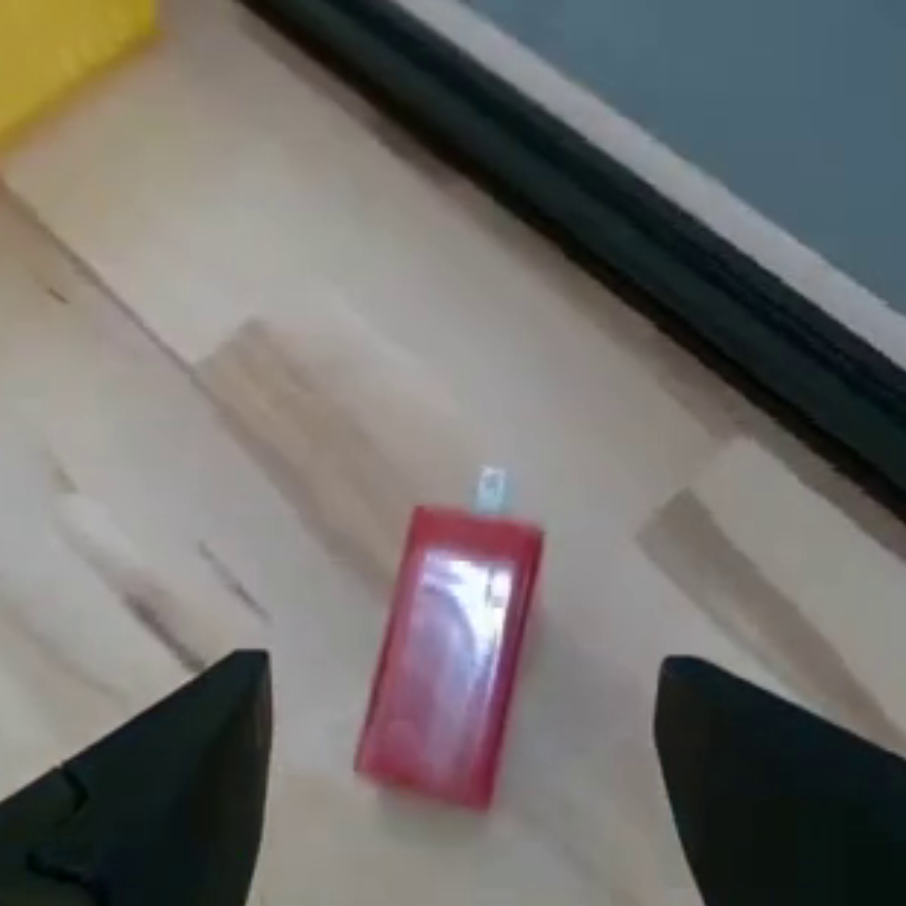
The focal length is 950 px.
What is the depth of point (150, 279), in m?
0.276
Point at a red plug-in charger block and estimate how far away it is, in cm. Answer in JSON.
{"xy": [471, 553], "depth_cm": 19.2}
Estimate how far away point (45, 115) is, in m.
0.301
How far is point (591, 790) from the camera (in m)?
0.217
